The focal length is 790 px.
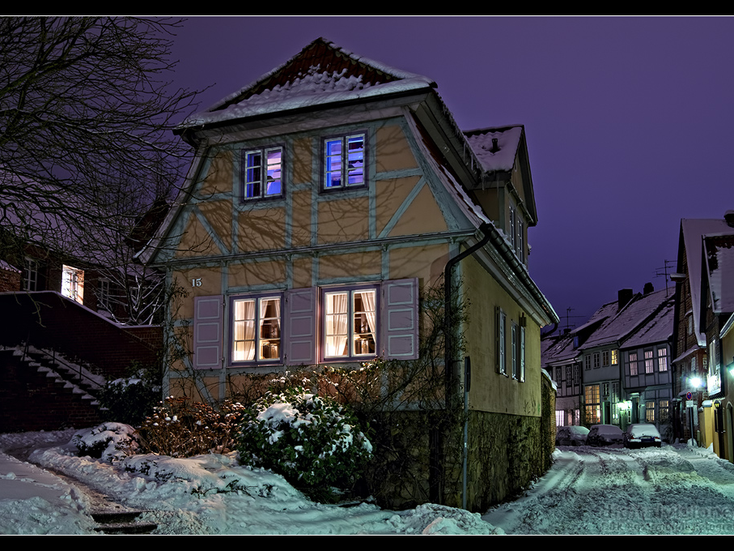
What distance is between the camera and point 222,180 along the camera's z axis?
48.2 ft

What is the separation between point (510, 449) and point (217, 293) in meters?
6.96

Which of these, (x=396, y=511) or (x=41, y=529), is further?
(x=396, y=511)

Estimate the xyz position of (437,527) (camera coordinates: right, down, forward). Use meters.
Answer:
(0.90, 3.22, 10.06)

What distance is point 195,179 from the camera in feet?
48.2

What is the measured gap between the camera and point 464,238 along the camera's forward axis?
42.1 ft

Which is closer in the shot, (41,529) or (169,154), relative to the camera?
(41,529)

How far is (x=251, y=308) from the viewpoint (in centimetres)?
1438

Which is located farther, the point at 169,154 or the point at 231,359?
the point at 231,359

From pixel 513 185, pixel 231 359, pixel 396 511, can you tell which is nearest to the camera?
pixel 396 511

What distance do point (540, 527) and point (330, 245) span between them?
5678mm

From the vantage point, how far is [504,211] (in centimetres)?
1728

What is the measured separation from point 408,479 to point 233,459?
2710 millimetres

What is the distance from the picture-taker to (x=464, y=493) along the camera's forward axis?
37.4 ft

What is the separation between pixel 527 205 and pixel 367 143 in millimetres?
8528

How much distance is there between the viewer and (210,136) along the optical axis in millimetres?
14718

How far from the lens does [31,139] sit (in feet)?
30.6

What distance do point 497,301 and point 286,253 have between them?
15.2ft

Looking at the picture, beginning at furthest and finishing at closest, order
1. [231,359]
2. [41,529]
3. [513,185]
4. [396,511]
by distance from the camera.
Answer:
[513,185]
[231,359]
[396,511]
[41,529]

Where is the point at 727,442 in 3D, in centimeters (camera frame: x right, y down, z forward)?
(1149, 531, 2521)

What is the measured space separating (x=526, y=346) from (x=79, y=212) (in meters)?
13.2

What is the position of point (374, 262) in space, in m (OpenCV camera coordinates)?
(0.12, -0.23, 13.41)

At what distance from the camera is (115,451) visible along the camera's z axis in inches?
489
